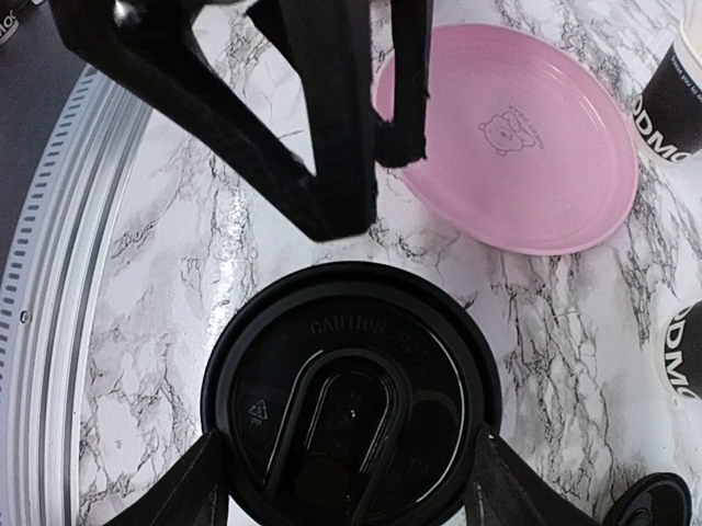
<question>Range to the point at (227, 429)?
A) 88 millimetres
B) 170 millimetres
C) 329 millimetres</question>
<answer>A) 88 millimetres</answer>
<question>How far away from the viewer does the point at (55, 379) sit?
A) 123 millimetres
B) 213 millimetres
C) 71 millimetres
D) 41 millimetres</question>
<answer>B) 213 millimetres</answer>
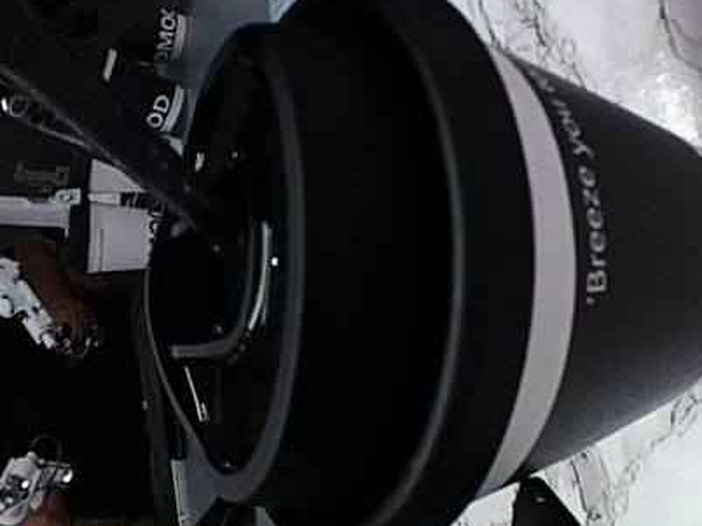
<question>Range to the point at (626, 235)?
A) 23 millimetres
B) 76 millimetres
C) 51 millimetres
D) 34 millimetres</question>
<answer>B) 76 millimetres</answer>
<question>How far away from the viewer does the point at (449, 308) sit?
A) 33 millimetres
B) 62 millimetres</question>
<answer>B) 62 millimetres</answer>
